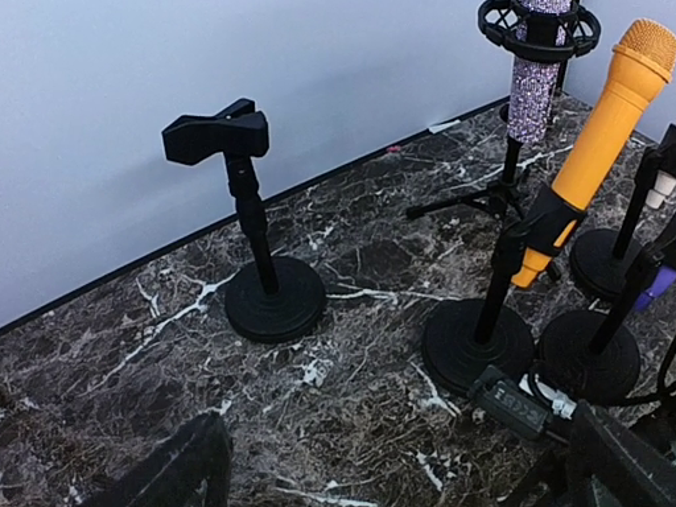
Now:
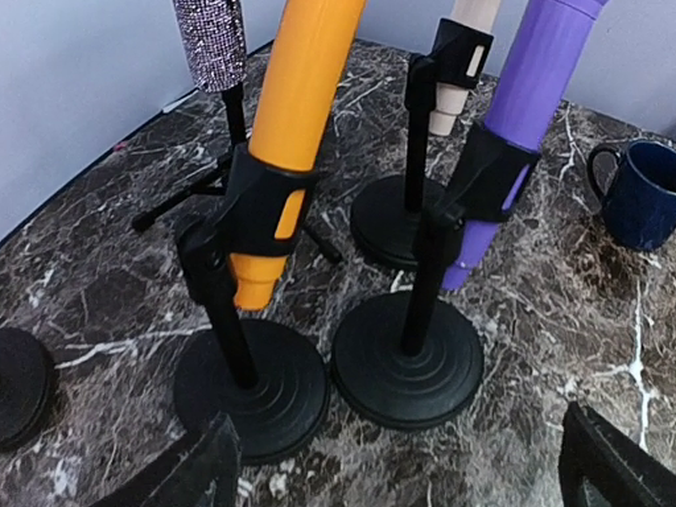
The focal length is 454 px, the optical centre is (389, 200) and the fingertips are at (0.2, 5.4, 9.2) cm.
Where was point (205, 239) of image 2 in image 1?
[521, 233]
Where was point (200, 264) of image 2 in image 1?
[513, 246]
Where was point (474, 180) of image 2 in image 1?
[673, 240]
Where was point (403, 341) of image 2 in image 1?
[591, 343]
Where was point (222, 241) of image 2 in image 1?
[527, 237]
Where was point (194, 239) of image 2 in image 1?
[513, 232]
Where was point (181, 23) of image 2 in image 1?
[515, 95]
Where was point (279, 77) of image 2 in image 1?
[581, 150]
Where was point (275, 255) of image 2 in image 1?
[549, 255]
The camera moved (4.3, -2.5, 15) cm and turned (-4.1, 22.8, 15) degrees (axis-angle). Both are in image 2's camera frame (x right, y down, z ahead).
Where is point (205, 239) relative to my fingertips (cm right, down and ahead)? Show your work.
Same point in image 1: (521, 233)
Lens distortion: too large to triangulate
Depth ≈ 18.0 cm
Right of the camera ≈ -7.7 cm
Down from the camera ≈ 1.7 cm
Offset = (right, down, depth) − fingertips = (-7.7, 1.7, 18.0) − (0.2, 5.4, 9.2) = (-7.9, -3.7, 8.8) cm
Between the fingers? no
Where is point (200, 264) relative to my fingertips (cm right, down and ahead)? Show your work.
Same point in image 1: (513, 246)
Lens distortion: too large to triangulate
Depth ≈ 18.2 cm
Right of the camera ≈ -8.1 cm
Down from the camera ≈ 2.8 cm
Offset = (right, down, depth) − fingertips = (-8.1, 2.8, 18.2) − (0.2, 5.4, 9.2) = (-8.3, -2.6, 9.0) cm
Between the fingers? no
